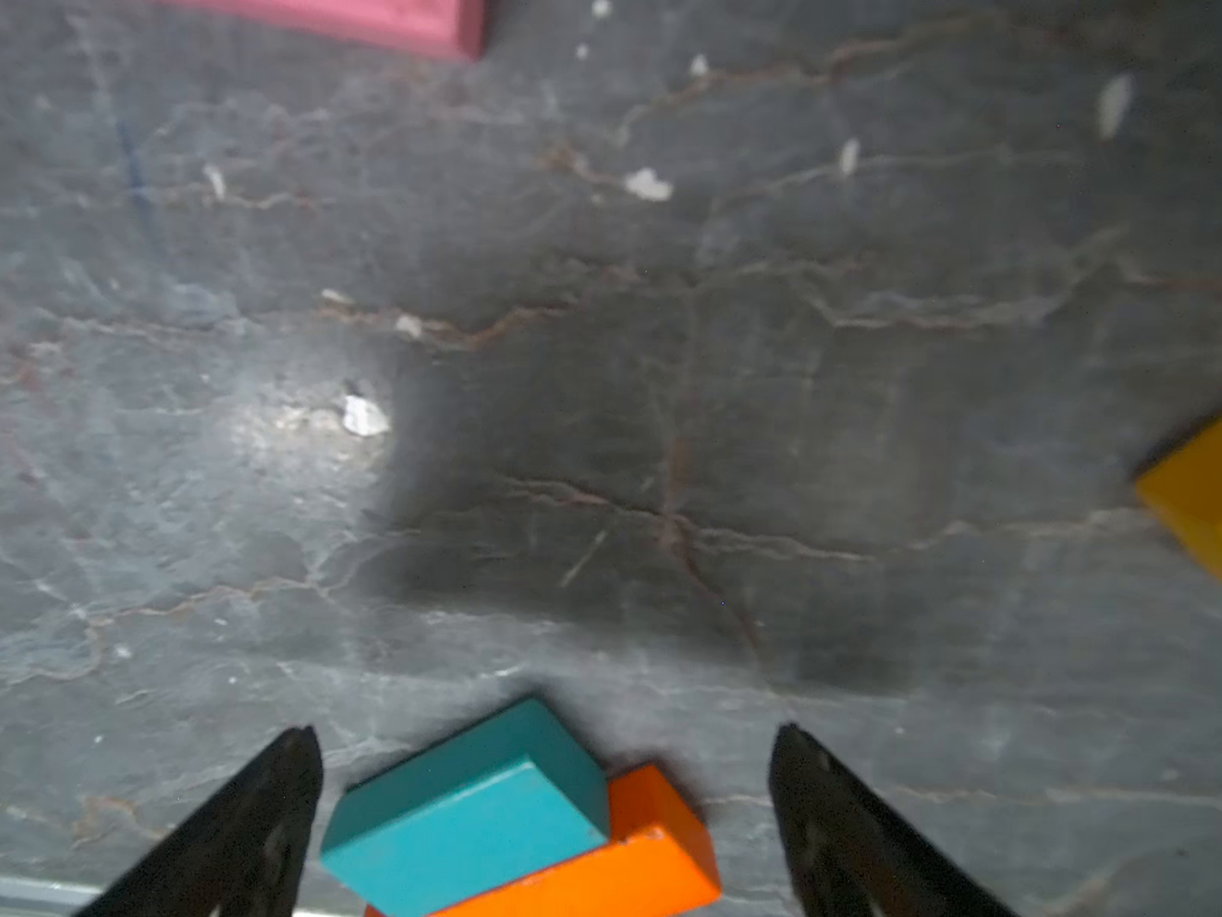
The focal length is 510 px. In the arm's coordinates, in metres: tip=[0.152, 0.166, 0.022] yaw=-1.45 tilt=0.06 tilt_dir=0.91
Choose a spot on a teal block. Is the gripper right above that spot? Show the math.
Teal block: pixel (495, 807)
Going straight down, the gripper lands at: (563, 677)
Gap right in the image ≈ -0.014 m
Gap up in the image ≈ -0.021 m
Image right, in the arm's axes = (cos(yaw), sin(yaw)) = (cos(-1.45), sin(-1.45)) = (0.121, -0.993)
Image up, in the arm's axes = (-sin(yaw), cos(yaw)) = (0.993, 0.121)
Move = gap right × image right + gap up × image up = -0.014 × (0.121, -0.993) + (-0.021) × (0.993, 0.121) = (-0.023, 0.011) m
Goal = tip + move = (0.152, 0.166) + (-0.023, 0.011) = (0.129, 0.177) m
Distance to move = √((-0.023)² + 0.011²) = 0.025 m
Lined up (within 0.02 m)? 0.025 ≥ 0.02, so no
